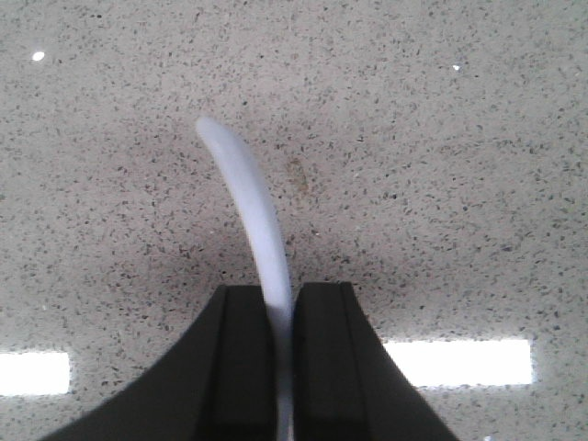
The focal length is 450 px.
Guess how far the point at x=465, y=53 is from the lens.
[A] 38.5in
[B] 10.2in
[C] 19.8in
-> [B] 10.2in
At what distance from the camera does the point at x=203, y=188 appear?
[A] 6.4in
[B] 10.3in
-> [B] 10.3in
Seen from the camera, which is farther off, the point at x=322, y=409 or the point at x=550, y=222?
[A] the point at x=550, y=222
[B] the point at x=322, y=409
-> [A] the point at x=550, y=222
